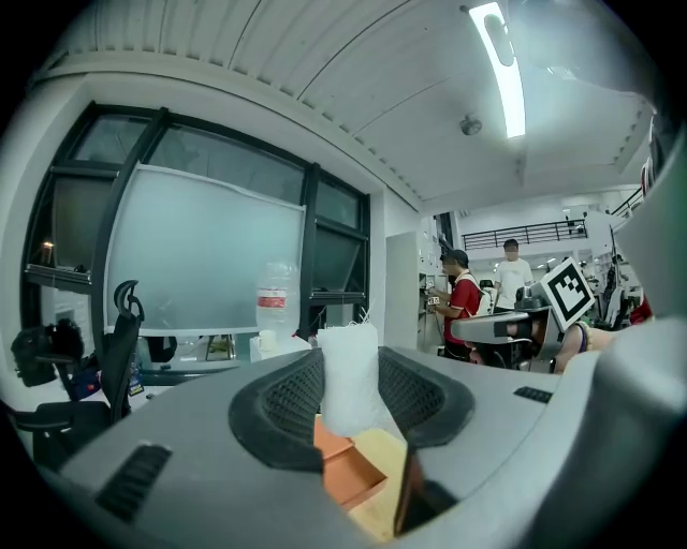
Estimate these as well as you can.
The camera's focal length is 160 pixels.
(1) The spot at pixel (407, 218) is it farther from camera than the spot at pixel (424, 223)?
Solution: no
(2) what depth is the spot at pixel (389, 228) at
Solution: It's roughly 6.9 ft from the lens.
(3) How far away from the viewer does the spot at pixel (435, 344) sit?
Solution: 5.4 ft.
(4) Determine whether the spot at pixel (215, 201) is located at a distance greater than 7 ft from the camera.
Solution: no
(5) Find the distance between the spot at pixel (435, 344) and the spot at pixel (407, 218).
Solution: It's about 6.4 ft.
